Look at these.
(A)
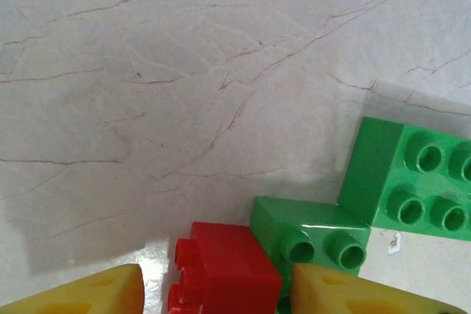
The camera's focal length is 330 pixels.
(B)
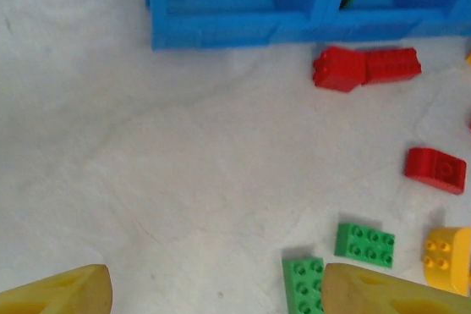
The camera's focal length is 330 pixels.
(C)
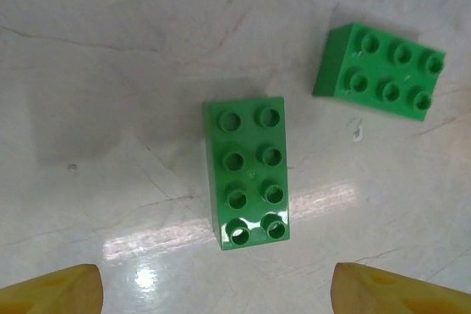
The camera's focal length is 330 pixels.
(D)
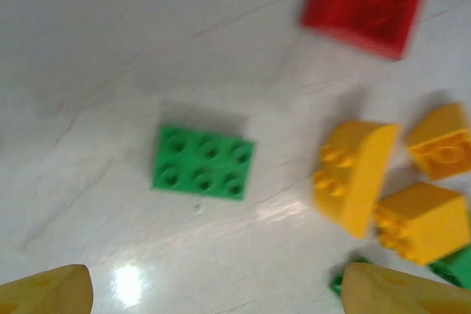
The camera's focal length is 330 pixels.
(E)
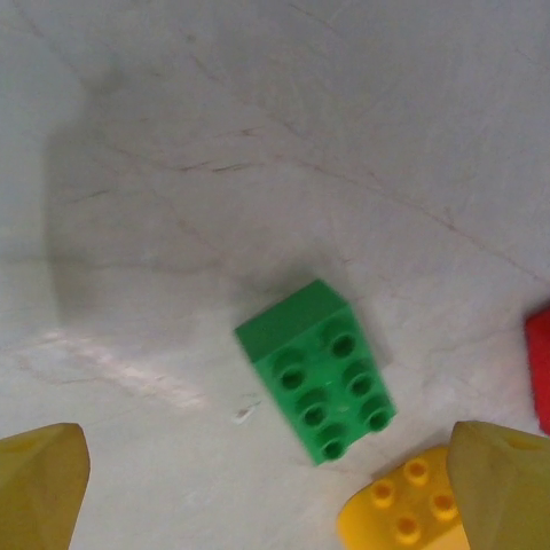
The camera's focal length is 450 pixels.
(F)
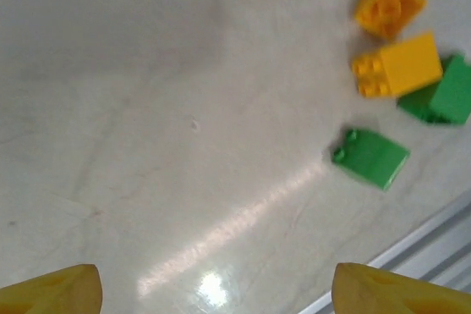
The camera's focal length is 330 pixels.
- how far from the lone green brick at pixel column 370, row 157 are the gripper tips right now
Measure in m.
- 0.173 m
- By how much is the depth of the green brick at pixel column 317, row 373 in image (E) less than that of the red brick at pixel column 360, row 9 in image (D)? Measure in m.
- 0.038 m
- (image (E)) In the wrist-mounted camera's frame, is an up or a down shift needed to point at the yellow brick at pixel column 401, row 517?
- down
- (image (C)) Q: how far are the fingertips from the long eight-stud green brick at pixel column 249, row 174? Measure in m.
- 0.055 m
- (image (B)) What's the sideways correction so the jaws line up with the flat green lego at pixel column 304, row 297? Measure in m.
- 0.077 m to the right
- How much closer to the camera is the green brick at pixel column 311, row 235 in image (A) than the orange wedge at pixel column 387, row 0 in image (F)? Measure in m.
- 0.119 m
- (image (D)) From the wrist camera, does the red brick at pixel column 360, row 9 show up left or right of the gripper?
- right
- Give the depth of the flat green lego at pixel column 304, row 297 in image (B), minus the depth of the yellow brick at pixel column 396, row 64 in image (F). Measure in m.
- 0.071 m
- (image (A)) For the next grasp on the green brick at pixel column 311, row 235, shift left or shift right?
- right
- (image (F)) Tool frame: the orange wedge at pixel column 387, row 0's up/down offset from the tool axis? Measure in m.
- 0.069 m up
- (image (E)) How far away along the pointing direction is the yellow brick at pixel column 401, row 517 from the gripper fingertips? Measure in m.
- 0.040 m
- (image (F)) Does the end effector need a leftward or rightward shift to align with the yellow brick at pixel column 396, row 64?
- right
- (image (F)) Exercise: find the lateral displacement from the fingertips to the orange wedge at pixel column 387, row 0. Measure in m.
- 0.114 m to the right
